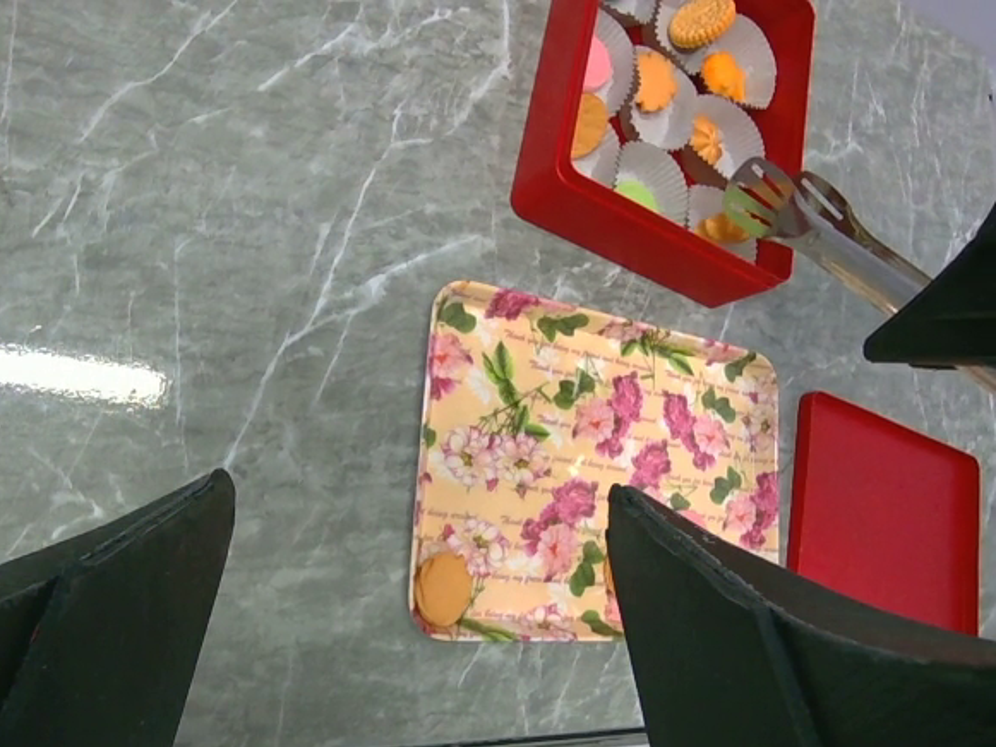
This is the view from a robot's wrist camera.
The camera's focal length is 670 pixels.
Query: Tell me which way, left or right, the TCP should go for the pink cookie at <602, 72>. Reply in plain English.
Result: Relative to my fingers, the pink cookie at <602, 72> is on my right.
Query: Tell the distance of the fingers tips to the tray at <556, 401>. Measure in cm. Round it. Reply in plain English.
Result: Straight-line range from the fingertips to the tray at <556, 401>: 30 cm.
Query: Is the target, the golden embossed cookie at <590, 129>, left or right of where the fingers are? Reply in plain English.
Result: With the gripper as reference, the golden embossed cookie at <590, 129> sits to the right.
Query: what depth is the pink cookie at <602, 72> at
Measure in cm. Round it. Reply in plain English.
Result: The distance between the camera and the pink cookie at <602, 72> comes out to 48 cm.
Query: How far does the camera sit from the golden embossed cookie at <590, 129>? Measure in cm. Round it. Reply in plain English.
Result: The golden embossed cookie at <590, 129> appears at a camera distance of 46 cm.
